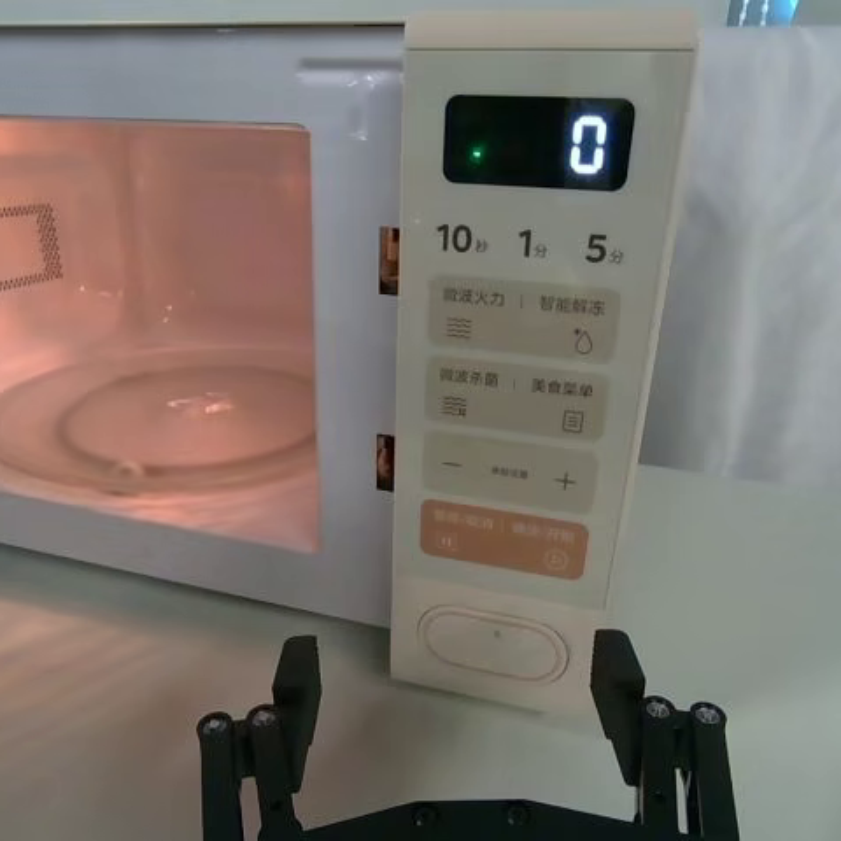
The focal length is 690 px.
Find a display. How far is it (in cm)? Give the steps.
Location: (538, 144)
Edge pixels: (444, 136), (632, 145)
Size in pixels = √((632 - 444)² + (145 - 136)²) = 188 px
Physical size ≈ 5.3 cm
Distance = focal length × physical size / size in pixels = 690 × 5.3 / 188 = 19.5 cm
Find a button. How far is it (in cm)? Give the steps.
Location: (491, 643)
Edge pixels: (419, 629), (569, 659)
Size in pixels = √((569 - 419)² + (659 - 629)²) = 153 px
Physical size ≈ 5.7 cm
Distance = focal length × physical size / size in pixels = 690 × 5.7 / 153 = 25.7 cm
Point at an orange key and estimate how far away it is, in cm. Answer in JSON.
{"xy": [503, 542], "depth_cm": 24.4}
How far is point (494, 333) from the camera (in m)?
0.218
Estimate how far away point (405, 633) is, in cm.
27.2
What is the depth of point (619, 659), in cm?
15.9
